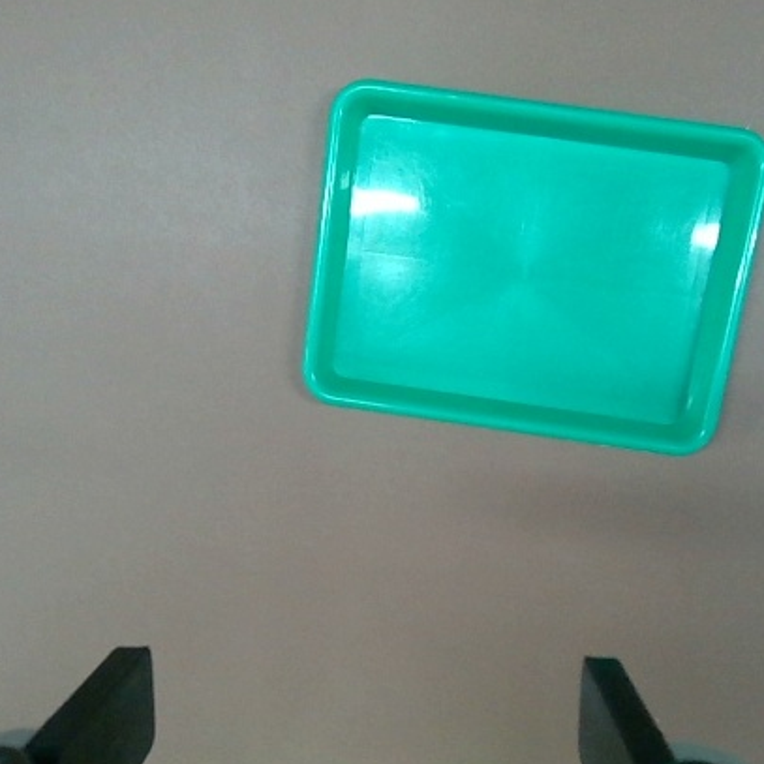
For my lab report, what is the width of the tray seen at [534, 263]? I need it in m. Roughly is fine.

roughly 0.34 meters

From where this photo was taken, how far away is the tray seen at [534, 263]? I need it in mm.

roughly 589 millimeters

